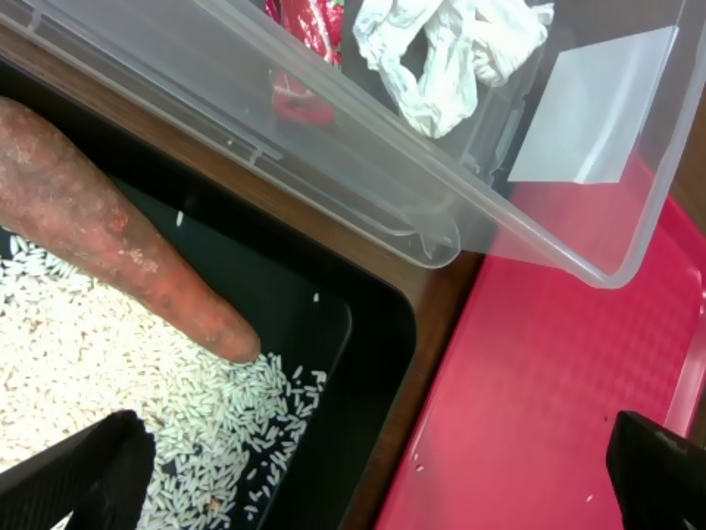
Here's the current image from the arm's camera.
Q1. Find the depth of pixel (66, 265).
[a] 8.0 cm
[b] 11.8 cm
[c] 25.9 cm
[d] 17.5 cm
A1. [d]

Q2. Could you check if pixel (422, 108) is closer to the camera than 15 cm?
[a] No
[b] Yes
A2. [a]

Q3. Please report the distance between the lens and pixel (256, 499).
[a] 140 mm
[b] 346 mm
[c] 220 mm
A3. [c]

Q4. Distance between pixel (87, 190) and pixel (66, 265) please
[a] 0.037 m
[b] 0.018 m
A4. [a]

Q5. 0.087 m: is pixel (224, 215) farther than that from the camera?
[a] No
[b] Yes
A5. [b]

